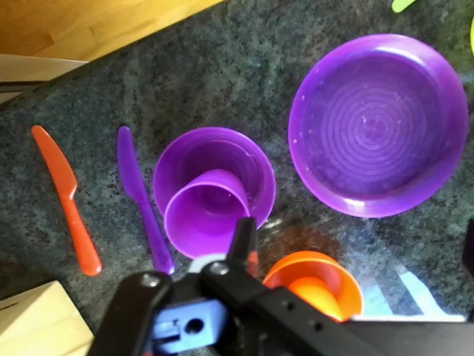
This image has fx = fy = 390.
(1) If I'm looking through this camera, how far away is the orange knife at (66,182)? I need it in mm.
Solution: ~415 mm
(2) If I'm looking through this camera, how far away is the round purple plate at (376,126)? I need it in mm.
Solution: ~412 mm
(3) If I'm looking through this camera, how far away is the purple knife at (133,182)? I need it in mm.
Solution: ~417 mm
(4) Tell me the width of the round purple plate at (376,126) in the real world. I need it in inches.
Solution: ~7.3 in
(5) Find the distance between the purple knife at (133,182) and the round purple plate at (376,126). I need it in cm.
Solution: ~26.8 cm
